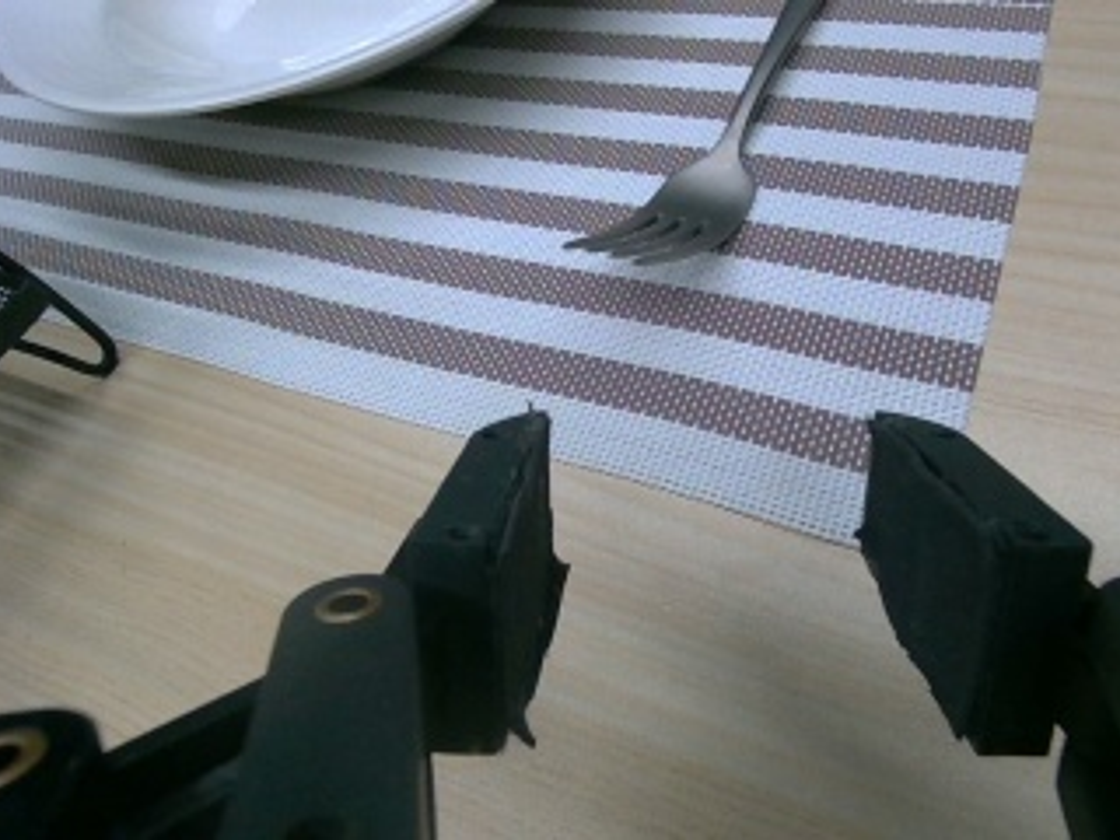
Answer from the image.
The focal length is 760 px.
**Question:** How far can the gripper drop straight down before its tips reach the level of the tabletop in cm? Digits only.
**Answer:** 3.3

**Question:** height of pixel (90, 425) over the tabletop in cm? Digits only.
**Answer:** 0.0

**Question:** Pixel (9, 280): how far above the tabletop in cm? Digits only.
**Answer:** 3.3

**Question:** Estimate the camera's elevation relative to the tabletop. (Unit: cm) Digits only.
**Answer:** 13.3

